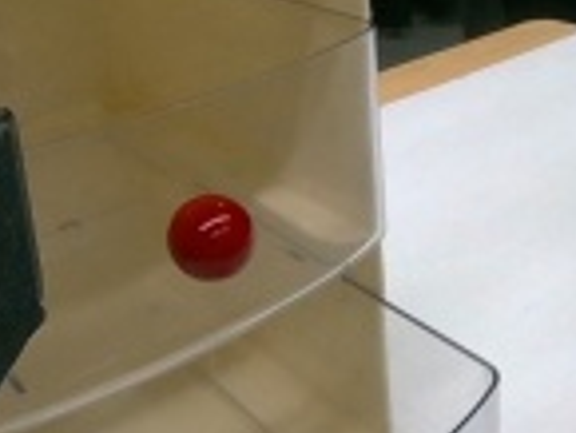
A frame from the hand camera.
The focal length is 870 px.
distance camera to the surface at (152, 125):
17.1 cm
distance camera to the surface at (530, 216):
44.0 cm
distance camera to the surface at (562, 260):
40.2 cm
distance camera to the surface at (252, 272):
20.4 cm
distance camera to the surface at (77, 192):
16.9 cm
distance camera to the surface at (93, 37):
33.2 cm
